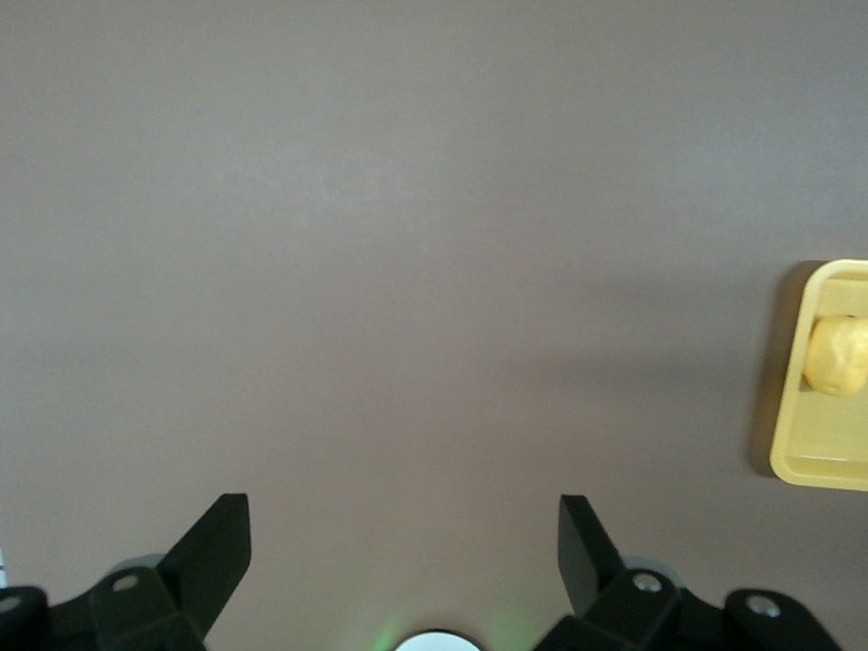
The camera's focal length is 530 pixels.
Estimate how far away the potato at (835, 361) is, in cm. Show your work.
Real size ≈ 8.6 cm
Opposite edges: (835, 316), (835, 395)
Apparent size = 395 - 316 = 79 px
Depth = focal length · real size / apparent size = 530 · 8.6 / 79 = 57.7 cm
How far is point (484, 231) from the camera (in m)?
0.611
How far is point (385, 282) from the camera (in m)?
0.634
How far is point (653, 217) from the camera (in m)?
0.588
